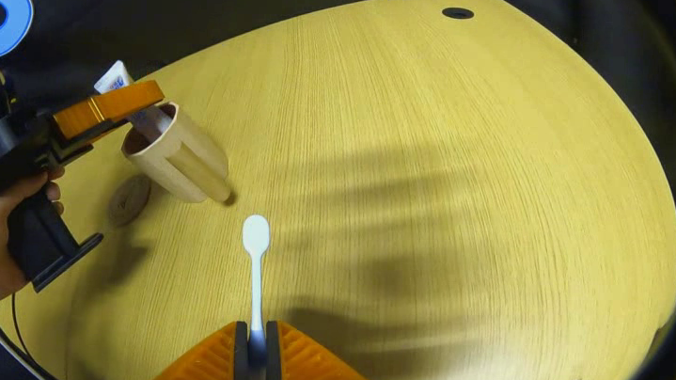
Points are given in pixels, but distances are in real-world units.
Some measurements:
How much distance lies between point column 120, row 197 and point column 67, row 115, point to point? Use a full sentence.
The distance from point column 120, row 197 to point column 67, row 115 is 26.1 centimeters.
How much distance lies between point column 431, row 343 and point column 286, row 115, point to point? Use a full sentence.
The distance from point column 431, row 343 to point column 286, row 115 is 31.0 centimeters.
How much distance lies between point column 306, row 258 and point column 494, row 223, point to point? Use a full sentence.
The distance from point column 306, row 258 to point column 494, row 223 is 15.9 centimeters.
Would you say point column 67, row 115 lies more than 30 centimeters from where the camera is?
No.
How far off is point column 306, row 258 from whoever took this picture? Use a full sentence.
Along the camera's viewing axis, point column 306, row 258 is 24.6 centimeters out.
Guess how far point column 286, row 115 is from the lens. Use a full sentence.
Point column 286, row 115 lies at roughly 35.5 centimeters from the camera.
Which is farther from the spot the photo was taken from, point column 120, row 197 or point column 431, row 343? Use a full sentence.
For point column 120, row 197 versus point column 431, row 343, the deeper object is point column 120, row 197.
